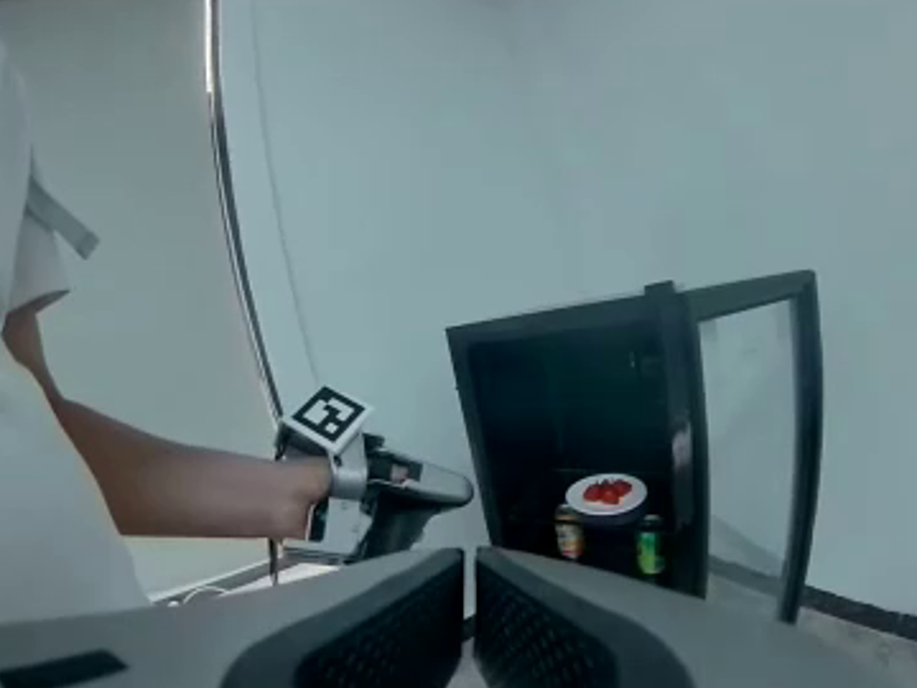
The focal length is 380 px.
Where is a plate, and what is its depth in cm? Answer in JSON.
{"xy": [579, 505], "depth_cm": 71.5}
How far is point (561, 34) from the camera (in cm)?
105.4
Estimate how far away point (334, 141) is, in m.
0.936
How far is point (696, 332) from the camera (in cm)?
44.4
